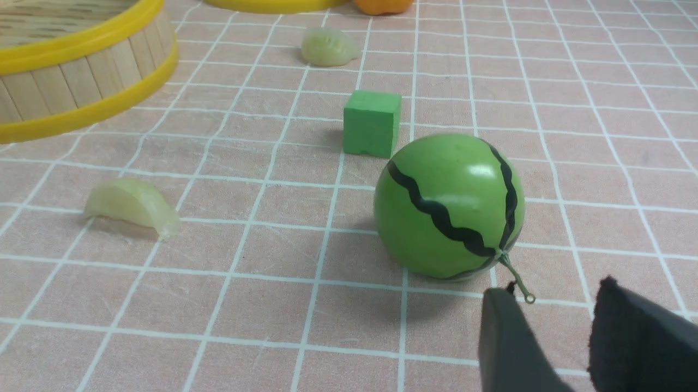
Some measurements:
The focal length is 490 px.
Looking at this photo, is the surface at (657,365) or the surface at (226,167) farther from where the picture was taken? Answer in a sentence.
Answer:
Comparing the surface at (657,365) with the surface at (226,167), the object at greater depth is the surface at (226,167).
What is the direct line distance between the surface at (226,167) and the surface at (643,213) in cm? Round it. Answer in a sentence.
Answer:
In the real scene, the surface at (226,167) and the surface at (643,213) are separated by 28 cm, point to point.
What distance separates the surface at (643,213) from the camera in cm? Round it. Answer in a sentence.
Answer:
Relative to the camera, the surface at (643,213) sits at a depth of 32 cm.
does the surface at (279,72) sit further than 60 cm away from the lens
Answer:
no
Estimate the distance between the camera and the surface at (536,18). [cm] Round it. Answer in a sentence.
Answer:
The depth of the surface at (536,18) is 54 cm.
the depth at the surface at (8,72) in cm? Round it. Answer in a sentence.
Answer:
The picture puts the surface at (8,72) at a depth of 34 cm.
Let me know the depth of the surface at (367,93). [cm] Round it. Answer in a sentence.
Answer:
The camera depth at the surface at (367,93) is 36 cm.
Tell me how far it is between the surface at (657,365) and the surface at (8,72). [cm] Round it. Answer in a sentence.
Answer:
The segment joining the surface at (657,365) and the surface at (8,72) has a length of 40 cm.
